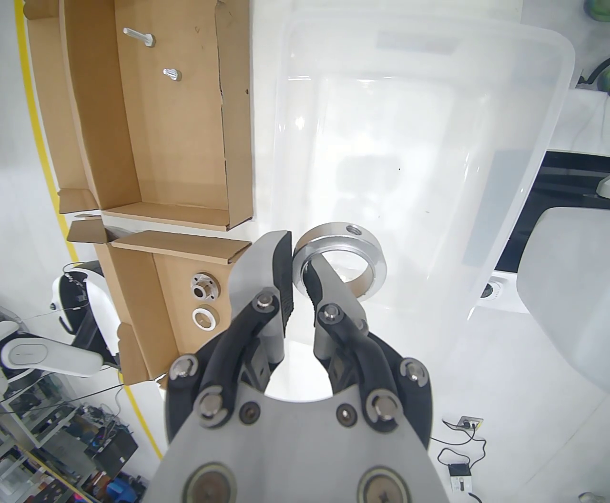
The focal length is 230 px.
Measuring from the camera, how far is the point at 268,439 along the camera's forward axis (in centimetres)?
5.4

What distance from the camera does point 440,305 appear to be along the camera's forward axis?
299mm

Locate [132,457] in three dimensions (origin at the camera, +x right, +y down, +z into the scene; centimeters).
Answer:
(-230.6, 282.8, 291.8)

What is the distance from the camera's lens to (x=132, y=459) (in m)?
2.951

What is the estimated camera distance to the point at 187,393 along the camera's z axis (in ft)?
0.218

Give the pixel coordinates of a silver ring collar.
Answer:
(349, 238)

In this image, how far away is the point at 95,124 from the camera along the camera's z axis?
0.938 feet

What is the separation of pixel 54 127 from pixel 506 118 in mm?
699

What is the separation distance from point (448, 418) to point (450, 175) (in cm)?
159.0

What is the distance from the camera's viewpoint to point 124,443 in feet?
8.680

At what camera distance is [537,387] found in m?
1.053

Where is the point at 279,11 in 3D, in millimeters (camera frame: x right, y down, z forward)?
(-20, -262, 229)

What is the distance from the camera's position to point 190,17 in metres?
0.247

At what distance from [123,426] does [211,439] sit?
4.025 meters

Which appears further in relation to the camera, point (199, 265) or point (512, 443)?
point (512, 443)

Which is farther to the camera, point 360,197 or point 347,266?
point 347,266

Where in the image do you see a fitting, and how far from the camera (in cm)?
(206, 284), 38.5 cm

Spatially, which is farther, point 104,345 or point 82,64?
point 104,345

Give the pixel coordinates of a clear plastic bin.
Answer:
[523,142]

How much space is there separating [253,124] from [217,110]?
5.2 cm
